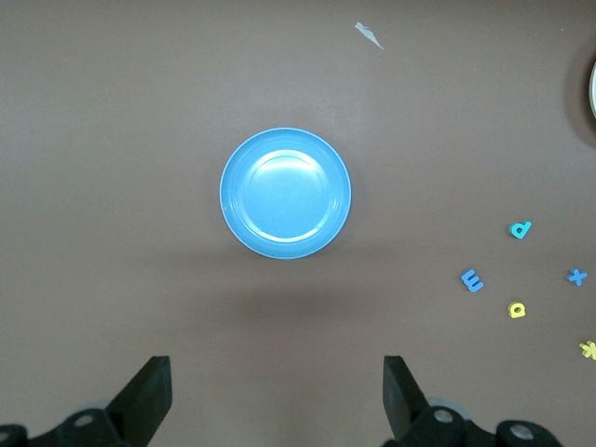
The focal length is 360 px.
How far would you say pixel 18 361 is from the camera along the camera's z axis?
1.945 ft

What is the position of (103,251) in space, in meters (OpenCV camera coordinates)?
(-0.314, 0.039, 0.572)

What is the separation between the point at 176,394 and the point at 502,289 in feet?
1.89

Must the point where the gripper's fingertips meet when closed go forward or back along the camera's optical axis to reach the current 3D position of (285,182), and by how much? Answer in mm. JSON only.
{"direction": "forward", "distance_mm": 394}

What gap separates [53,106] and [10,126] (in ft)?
0.24

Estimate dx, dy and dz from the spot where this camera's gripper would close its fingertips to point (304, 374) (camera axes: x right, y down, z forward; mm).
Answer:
(17, 187, 445)

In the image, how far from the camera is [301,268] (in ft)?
1.92

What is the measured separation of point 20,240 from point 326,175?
49.2 centimetres

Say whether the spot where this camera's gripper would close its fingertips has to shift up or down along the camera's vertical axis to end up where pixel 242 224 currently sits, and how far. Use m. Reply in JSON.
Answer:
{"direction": "up", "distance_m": 0.066}

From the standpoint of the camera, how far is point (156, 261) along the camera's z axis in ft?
1.89

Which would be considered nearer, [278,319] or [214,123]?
[214,123]

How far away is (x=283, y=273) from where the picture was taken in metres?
0.58

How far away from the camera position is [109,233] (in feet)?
1.86

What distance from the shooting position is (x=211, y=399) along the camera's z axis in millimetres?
612

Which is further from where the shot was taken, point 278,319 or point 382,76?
point 278,319

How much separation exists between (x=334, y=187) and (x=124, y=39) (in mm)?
382

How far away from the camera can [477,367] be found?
24.30 inches

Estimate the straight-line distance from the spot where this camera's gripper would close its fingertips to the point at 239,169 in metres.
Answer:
0.42

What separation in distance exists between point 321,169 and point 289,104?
11.1 cm

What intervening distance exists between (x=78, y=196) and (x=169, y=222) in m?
0.14

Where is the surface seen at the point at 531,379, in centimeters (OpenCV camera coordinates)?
(40.2, 26.5, 62.4)

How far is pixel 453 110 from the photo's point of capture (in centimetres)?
55.6

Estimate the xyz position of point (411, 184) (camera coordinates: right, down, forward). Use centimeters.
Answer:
(17.4, -6.8, 57.1)

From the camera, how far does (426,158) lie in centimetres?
56.6

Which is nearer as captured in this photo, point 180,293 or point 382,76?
point 382,76
